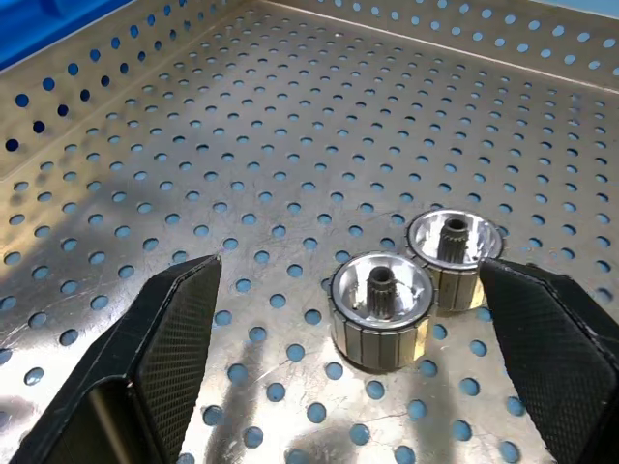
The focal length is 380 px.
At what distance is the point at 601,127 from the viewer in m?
0.231

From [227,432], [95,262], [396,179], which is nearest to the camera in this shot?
[227,432]

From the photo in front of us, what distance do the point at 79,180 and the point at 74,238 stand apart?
3.7cm

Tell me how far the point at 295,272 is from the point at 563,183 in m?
0.153

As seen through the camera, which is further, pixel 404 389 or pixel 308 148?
pixel 308 148

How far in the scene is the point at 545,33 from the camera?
0.837ft

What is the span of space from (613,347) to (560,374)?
1.2 cm

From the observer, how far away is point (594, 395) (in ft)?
0.198

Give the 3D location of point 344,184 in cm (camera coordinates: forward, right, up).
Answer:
(19.2, 2.0, 2.6)

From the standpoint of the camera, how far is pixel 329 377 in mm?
135

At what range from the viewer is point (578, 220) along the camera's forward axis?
184mm

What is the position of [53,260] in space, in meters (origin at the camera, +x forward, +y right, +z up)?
(0.159, -0.106, -0.010)

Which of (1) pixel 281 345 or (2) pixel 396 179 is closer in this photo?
(1) pixel 281 345

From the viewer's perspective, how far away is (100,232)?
16.8cm

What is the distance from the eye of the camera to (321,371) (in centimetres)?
13.7

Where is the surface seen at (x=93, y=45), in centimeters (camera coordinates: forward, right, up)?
(20.0, -11.3, 10.2)

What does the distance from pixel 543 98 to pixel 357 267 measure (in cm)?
20.3

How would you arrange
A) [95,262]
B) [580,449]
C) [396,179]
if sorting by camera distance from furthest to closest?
[396,179], [95,262], [580,449]

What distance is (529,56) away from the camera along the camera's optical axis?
265mm

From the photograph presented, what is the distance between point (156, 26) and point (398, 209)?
189 millimetres

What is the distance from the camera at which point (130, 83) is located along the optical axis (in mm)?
231

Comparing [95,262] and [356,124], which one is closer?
[95,262]
